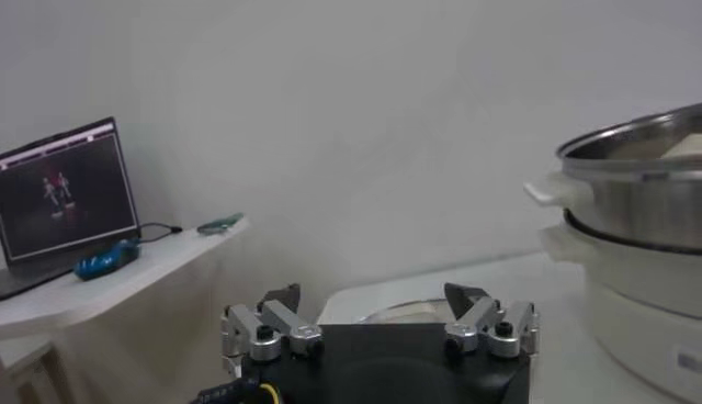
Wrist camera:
Q1. Work out whether the laptop at pixel (x=66, y=199) or the steamer at pixel (x=637, y=210) is the more distant one.
A1. The laptop, by depth.

Q2. Work out whether the spot at (x=88, y=296) or the spot at (x=455, y=157) is the more distant one.
A2. The spot at (x=455, y=157), by depth.

Q3. Work out whether the spot at (x=115, y=190) or the spot at (x=611, y=27) is the more distant one.
A3. The spot at (x=115, y=190), by depth.

